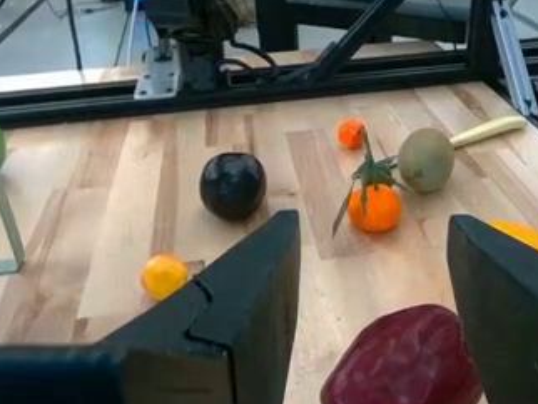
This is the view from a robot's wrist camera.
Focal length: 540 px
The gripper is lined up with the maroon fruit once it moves 25 mm to the right and 144 mm down.
